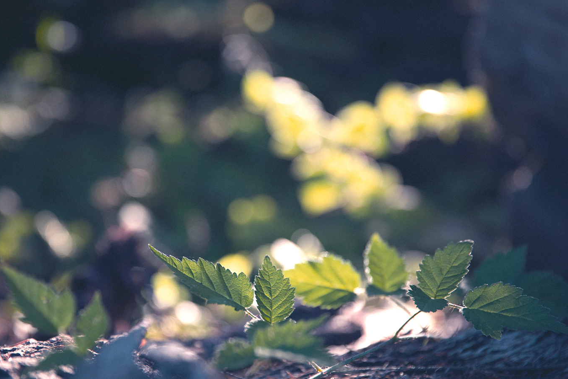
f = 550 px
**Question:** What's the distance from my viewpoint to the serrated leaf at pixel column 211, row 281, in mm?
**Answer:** 238 mm

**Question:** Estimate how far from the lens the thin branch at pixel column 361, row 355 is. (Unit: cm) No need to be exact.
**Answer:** 24 cm

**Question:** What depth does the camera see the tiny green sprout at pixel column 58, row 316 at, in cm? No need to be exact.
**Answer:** 25 cm

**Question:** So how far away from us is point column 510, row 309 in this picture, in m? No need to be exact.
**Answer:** 0.23 m

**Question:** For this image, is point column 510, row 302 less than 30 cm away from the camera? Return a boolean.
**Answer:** true

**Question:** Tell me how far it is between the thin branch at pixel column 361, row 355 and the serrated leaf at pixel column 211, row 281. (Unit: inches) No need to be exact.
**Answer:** 3 in

